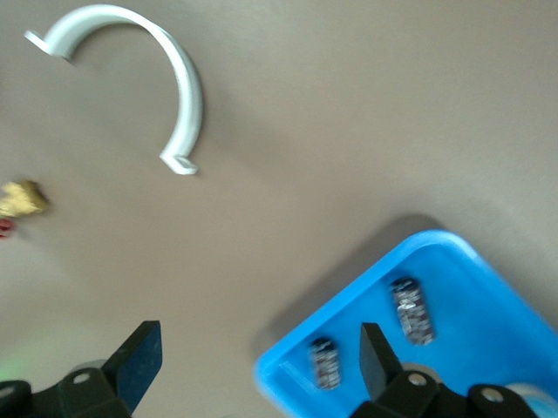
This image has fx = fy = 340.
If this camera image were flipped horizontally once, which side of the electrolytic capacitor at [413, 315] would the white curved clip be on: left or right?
right

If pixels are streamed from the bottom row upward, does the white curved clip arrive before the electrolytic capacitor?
no

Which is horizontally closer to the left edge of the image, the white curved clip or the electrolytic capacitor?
the white curved clip

